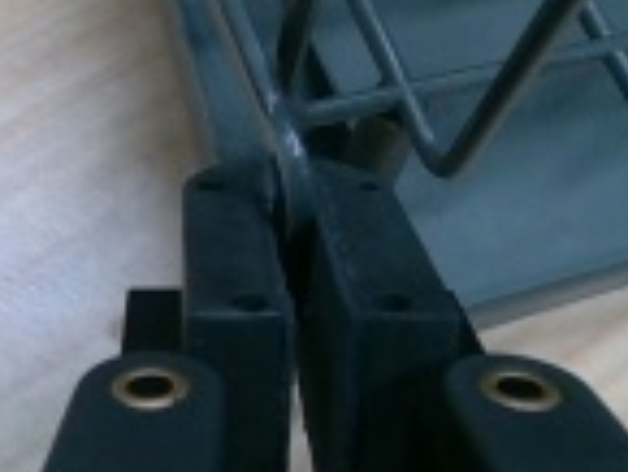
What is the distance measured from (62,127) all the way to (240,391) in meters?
0.087

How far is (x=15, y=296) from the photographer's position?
0.137 meters

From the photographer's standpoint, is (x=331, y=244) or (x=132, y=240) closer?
(x=331, y=244)

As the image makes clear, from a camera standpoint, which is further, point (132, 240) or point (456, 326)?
point (132, 240)

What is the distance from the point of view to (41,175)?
146 millimetres

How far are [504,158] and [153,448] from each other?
0.097m

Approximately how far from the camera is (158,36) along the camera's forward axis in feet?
0.528

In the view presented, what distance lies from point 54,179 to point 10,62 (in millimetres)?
24

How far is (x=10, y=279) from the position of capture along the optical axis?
0.138 meters

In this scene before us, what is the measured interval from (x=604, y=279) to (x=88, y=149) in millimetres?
81

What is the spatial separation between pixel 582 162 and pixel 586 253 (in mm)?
16

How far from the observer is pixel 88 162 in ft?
0.487

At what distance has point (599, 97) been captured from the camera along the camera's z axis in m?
0.158

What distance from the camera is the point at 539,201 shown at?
0.145 metres

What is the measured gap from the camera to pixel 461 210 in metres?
0.141

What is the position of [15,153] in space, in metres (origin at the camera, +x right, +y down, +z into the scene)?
(-0.048, -0.013, 0.147)

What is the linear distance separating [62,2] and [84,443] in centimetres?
11.5

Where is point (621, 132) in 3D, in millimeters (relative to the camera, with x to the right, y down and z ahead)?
(48, -17, 155)

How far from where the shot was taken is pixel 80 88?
153mm

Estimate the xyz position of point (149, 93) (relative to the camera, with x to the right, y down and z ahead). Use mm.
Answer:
(-28, -24, 156)
